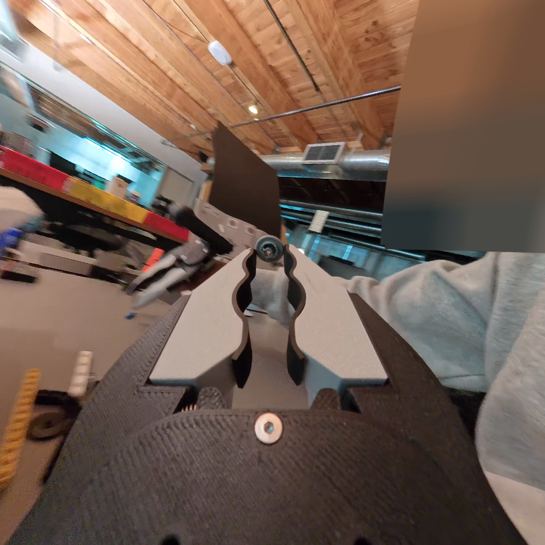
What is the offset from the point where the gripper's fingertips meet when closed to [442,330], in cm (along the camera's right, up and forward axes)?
(23.3, -9.4, 16.1)

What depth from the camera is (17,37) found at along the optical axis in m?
4.049

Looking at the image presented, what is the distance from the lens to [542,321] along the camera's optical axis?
0.211 meters

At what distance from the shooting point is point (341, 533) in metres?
0.037

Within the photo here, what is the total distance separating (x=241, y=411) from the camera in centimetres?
5.3

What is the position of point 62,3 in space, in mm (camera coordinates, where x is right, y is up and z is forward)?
(-3139, 4027, 3424)

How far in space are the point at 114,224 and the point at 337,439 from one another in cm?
198.2

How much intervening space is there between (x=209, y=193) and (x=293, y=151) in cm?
505.9

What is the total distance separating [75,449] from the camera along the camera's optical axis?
0.050 m

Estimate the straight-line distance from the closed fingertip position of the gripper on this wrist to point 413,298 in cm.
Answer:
28.7

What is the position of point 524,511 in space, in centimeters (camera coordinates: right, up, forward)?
(20.8, -19.8, 18.9)

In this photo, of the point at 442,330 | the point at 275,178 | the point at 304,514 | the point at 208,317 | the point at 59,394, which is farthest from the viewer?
the point at 275,178

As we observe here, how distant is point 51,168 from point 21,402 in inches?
65.79

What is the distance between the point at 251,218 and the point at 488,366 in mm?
602

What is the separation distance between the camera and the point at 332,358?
0.070 metres

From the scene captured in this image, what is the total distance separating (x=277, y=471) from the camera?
0.044m

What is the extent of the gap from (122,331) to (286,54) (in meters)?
3.952

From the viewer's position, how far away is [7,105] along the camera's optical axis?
491.1 cm

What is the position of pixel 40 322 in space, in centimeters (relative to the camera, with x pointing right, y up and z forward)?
(-28.2, -6.1, 27.8)

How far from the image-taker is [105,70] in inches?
190.01

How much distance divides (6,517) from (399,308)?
1.373 feet

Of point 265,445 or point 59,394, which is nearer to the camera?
point 265,445

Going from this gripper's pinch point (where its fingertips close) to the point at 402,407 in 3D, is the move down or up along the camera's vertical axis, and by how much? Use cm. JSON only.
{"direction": "down", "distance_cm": 4.9}

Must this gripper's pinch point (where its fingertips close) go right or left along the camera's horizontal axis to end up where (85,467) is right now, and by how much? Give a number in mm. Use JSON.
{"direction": "left", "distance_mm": 39}

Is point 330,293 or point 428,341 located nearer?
point 330,293

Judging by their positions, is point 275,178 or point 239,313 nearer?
point 239,313

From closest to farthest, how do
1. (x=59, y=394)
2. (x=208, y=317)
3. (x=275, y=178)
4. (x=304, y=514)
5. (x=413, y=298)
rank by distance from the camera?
(x=304, y=514) → (x=208, y=317) → (x=59, y=394) → (x=413, y=298) → (x=275, y=178)
